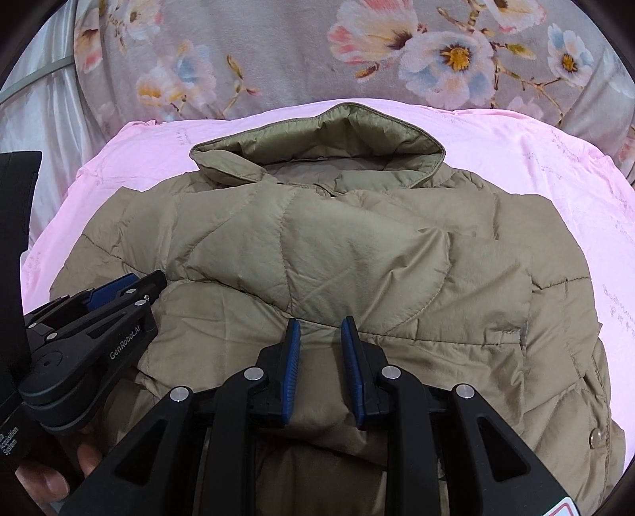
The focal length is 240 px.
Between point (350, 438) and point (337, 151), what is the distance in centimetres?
25.7

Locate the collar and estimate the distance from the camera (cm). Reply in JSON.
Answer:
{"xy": [357, 131], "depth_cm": 21.4}

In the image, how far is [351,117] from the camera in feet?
0.670

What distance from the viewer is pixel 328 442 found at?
0.079 m

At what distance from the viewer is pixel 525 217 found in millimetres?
134

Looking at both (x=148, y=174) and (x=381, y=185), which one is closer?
(x=381, y=185)

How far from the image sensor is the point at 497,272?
0.104 m

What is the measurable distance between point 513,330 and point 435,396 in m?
0.065

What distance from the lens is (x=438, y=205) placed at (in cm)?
14.8

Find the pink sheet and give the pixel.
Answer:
[516, 151]

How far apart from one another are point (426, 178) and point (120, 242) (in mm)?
280

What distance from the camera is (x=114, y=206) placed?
205mm

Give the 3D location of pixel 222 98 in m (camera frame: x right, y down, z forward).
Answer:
(-0.230, -0.399, 0.448)

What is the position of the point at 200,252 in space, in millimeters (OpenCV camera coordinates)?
(-71, -9, 134)

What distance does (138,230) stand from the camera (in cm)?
17.2

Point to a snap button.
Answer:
(595,439)

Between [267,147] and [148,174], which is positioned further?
[148,174]

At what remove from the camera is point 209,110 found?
47.6 centimetres

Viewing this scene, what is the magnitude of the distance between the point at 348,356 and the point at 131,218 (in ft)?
0.755

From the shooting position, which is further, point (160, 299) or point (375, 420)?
point (160, 299)
